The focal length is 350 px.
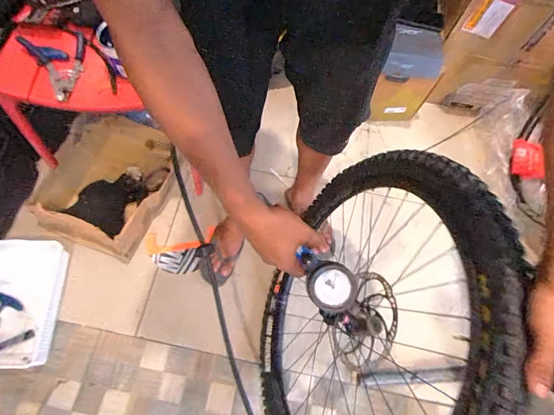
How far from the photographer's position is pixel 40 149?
912 millimetres

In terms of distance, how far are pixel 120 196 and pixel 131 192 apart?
0.037 metres

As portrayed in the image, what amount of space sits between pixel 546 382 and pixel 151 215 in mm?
976

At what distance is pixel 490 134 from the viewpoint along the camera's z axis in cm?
135.3

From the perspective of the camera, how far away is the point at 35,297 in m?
0.942

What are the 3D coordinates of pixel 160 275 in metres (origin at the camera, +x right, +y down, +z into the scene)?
(-0.352, 0.204, 1.043)

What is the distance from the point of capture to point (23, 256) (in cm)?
97.4

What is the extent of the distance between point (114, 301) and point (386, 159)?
32.32 inches

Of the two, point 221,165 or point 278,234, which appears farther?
point 278,234

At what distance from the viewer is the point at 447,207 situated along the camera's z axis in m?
0.581

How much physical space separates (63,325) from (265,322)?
0.552m

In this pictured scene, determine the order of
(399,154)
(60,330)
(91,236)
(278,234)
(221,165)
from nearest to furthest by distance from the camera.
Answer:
1. (221,165)
2. (278,234)
3. (399,154)
4. (60,330)
5. (91,236)

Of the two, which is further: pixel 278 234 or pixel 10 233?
pixel 10 233

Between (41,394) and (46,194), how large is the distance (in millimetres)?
536

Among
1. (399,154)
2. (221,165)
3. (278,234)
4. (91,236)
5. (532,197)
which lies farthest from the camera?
(532,197)

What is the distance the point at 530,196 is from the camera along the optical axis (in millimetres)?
1250

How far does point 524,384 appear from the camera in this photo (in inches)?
15.98

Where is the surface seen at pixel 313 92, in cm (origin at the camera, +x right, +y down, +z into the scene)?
(6.7, -21.4, 66.1)

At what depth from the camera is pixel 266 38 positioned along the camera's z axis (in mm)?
615

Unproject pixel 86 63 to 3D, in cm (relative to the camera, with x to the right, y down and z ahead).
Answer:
(-43.7, -33.0, 78.6)

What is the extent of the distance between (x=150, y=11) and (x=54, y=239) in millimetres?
876

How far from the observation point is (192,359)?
0.949 metres

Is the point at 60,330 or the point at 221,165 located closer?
the point at 221,165
